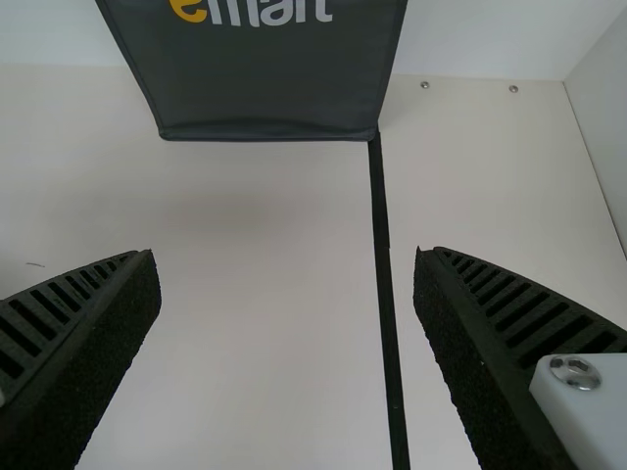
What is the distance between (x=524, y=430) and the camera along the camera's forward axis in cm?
5.9

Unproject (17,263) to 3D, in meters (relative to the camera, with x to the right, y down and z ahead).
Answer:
(-0.344, 0.034, 0.441)

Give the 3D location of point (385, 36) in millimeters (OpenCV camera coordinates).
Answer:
(73, -202, 389)

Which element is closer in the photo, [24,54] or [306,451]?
[306,451]

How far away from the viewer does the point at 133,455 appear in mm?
365

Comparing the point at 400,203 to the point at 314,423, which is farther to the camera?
the point at 400,203

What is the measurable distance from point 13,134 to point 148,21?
30.2 centimetres

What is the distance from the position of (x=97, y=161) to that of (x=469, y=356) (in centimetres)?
54.6

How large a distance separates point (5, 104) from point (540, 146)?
763 mm

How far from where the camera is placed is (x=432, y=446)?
0.380 meters

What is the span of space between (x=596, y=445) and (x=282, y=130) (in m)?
0.497

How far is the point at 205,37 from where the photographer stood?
376 millimetres

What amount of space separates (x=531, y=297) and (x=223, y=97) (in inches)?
17.32

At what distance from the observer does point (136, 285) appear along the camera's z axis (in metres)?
0.101

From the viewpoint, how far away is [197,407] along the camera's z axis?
385mm

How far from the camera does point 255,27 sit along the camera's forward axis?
14.38 inches

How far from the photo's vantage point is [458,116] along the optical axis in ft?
1.850

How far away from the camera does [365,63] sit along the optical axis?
0.417 metres

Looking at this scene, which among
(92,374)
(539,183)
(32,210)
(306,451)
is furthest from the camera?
(539,183)

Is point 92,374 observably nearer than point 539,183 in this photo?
Yes

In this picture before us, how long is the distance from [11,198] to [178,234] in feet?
0.723

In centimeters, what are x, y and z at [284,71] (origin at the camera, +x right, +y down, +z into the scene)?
(-3.2, -17.8, 42.0)

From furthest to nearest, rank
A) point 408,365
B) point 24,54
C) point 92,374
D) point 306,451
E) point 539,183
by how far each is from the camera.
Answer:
point 24,54 → point 539,183 → point 408,365 → point 306,451 → point 92,374
